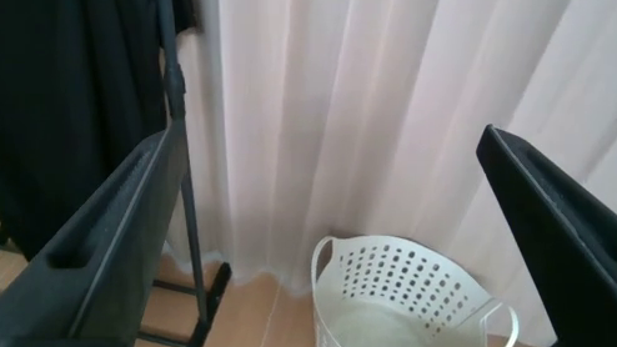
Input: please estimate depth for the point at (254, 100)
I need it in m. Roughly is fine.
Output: about 0.84m
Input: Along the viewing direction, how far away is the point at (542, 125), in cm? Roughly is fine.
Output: about 68cm
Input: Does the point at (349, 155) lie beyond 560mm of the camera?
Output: yes
